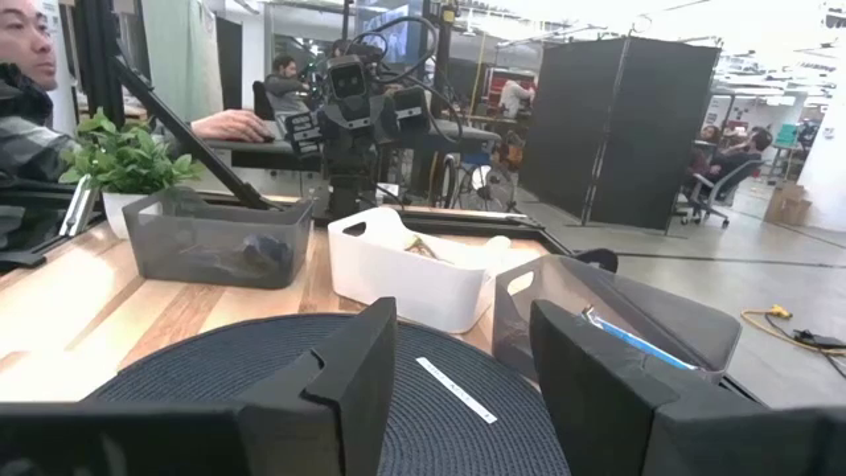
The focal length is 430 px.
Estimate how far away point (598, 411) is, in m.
0.07
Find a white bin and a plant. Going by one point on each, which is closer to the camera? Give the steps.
White bin: at (442, 290), depth ≈ 44.7 cm
Plant: at (127, 164), depth ≈ 54.3 cm
Compare the depths: 44.7 < 54.3
Answer: white bin
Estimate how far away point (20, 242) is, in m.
0.55
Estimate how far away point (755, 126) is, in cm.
437.5
